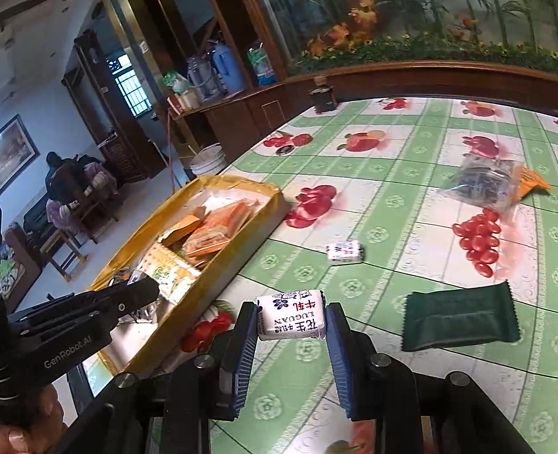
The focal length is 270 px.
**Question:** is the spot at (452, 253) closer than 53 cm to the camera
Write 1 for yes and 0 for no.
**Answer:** 1

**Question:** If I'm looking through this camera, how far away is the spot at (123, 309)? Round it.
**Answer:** Approx. 16 cm

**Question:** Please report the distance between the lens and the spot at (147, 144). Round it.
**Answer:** Approx. 345 cm

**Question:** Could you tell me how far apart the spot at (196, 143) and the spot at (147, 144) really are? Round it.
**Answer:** Approx. 186 cm

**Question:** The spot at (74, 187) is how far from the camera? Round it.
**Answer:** Approx. 239 cm

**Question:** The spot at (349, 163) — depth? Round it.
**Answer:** Approx. 39 cm

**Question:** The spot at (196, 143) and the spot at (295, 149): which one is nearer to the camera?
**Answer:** The spot at (295, 149)

